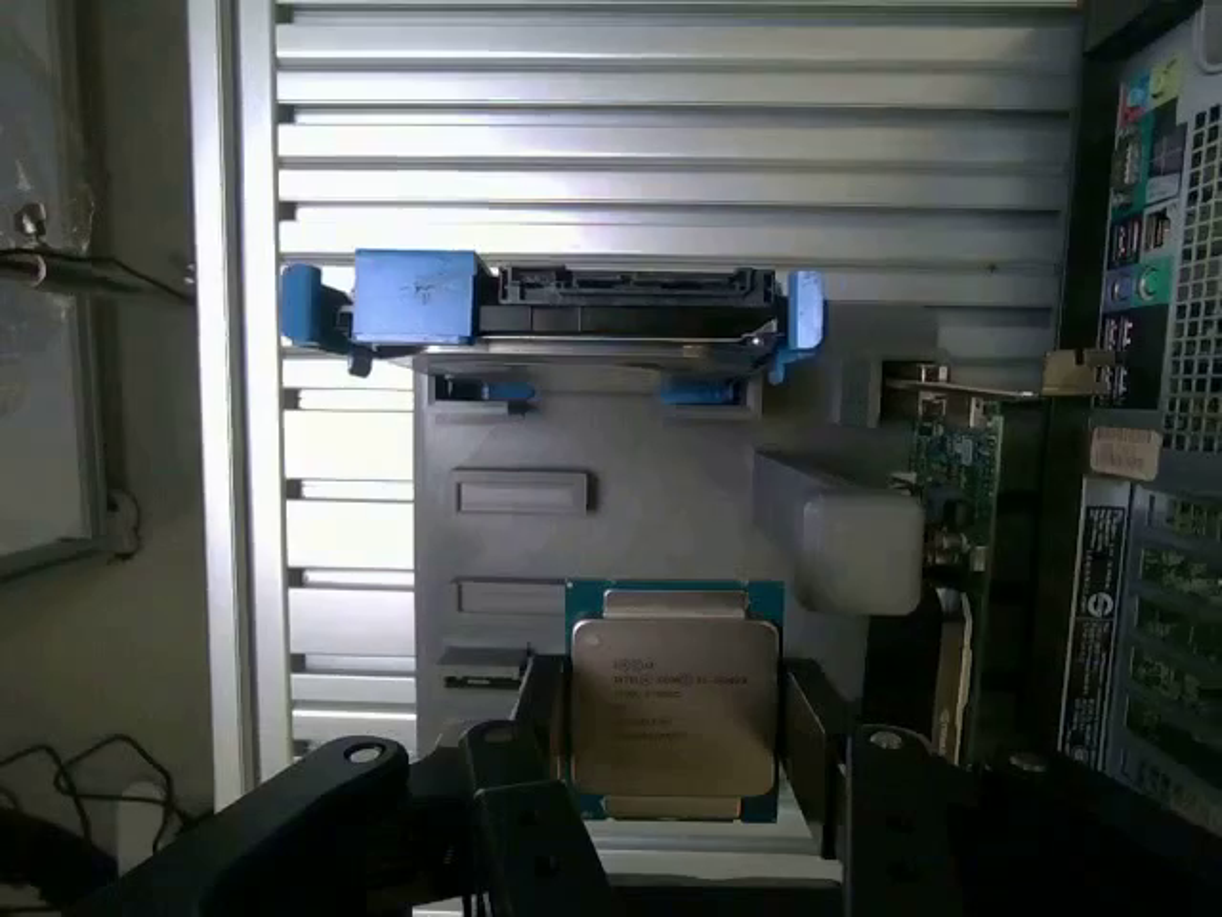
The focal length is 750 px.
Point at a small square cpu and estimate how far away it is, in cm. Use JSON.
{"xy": [673, 696], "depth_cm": 14.5}
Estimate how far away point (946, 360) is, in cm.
31.7
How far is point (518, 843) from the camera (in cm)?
7.9
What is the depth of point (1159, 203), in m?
0.26
